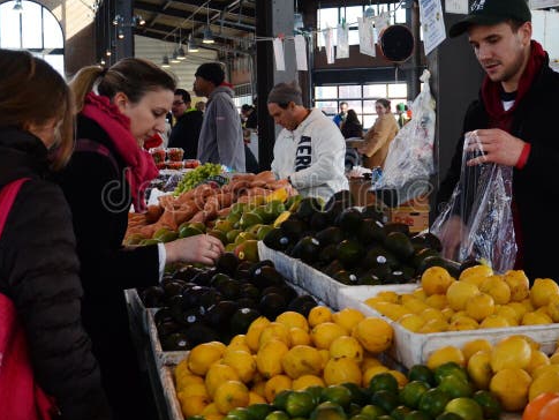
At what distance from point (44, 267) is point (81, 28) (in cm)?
3675

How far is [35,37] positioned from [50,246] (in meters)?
37.1

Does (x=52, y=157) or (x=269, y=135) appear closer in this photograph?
(x=52, y=157)

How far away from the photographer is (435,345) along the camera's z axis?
2017 millimetres

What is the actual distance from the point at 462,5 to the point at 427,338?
315 cm

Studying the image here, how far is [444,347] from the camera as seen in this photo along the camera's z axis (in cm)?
198

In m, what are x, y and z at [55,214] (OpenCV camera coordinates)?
(-0.49, 0.01, 1.79)

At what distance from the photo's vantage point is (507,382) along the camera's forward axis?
180 centimetres

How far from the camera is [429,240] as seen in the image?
2.97m

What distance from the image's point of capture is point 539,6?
451cm

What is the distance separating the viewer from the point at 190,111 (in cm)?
979

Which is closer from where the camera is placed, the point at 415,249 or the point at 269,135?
the point at 415,249

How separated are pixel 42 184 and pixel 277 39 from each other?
629cm

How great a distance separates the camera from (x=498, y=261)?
9.57 ft

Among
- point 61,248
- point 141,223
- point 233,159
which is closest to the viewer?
point 61,248

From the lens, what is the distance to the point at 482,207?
2.91 metres

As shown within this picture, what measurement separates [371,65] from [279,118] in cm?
2070

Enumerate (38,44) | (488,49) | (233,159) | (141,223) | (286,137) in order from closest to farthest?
(488,49)
(141,223)
(286,137)
(233,159)
(38,44)

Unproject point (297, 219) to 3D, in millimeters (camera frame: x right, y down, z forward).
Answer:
(75, 39, 3336)

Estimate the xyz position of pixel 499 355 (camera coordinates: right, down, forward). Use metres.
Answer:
(0.50, 0.33, 1.87)

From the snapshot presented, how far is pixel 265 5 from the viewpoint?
801cm

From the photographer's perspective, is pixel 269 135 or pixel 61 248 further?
pixel 269 135

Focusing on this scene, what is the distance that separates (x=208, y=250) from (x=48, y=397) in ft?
2.82
